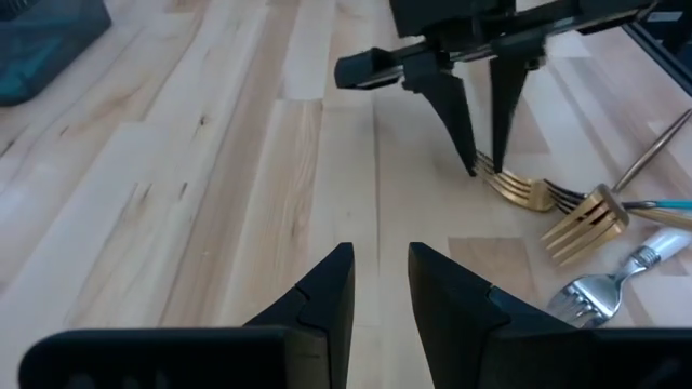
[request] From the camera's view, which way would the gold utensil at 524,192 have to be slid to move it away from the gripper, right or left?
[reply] right
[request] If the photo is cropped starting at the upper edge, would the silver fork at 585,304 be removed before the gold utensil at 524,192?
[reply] no
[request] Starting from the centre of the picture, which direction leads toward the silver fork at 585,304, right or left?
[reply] right
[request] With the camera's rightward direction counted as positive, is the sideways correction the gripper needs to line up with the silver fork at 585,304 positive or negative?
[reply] positive
